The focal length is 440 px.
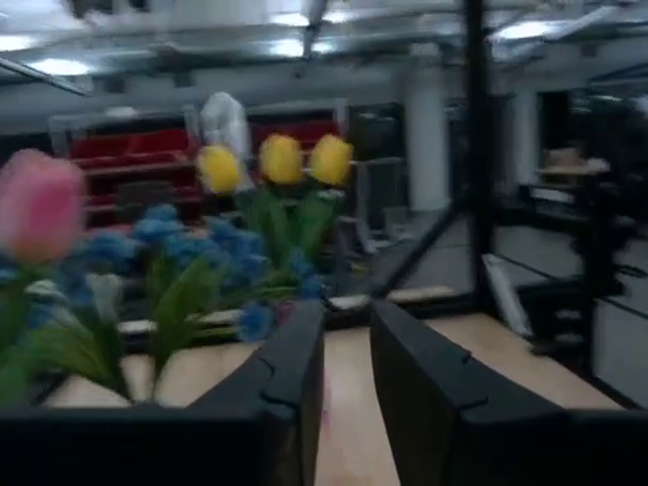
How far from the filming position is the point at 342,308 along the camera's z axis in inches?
32.44

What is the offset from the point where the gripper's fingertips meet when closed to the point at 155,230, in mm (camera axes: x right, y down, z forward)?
(-155, -31, 270)

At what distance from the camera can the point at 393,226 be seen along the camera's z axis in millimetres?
3279

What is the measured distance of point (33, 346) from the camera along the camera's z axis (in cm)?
28.2

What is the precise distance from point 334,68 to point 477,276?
4.548 metres

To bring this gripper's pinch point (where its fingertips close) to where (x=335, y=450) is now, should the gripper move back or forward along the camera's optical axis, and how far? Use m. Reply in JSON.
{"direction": "forward", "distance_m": 0.349}

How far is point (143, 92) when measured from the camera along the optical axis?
453.0cm

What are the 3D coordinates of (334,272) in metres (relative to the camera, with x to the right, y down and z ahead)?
(0.072, 0.210, 3.162)

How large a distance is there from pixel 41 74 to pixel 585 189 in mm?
5056

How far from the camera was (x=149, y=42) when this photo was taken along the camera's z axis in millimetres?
4262

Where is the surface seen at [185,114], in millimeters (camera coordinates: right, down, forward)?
(-1212, -1128, 3798)

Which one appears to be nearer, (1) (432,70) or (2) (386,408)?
(2) (386,408)

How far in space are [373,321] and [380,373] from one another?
0.012 meters

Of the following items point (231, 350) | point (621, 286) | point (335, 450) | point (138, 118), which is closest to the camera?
point (335, 450)

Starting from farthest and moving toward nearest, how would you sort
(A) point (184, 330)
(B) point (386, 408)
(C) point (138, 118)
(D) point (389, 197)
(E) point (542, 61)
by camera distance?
(E) point (542, 61) > (C) point (138, 118) > (D) point (389, 197) > (A) point (184, 330) > (B) point (386, 408)

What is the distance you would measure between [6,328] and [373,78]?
5.131 metres

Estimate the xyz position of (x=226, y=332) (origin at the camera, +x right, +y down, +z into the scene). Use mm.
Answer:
(-176, 162, 782)

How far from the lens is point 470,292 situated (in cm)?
84.6

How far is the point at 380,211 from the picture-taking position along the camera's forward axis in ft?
10.475

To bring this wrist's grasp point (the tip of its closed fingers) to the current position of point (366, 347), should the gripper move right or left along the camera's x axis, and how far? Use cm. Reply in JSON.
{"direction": "right", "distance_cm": 6.1}

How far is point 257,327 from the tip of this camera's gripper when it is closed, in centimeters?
34.1

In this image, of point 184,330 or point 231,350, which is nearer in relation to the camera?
point 184,330

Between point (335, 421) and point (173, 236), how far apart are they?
293mm

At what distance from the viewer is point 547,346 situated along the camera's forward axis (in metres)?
0.636

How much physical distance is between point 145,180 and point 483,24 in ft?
10.898

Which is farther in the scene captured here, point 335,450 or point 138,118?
point 138,118

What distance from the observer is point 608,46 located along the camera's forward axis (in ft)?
16.135
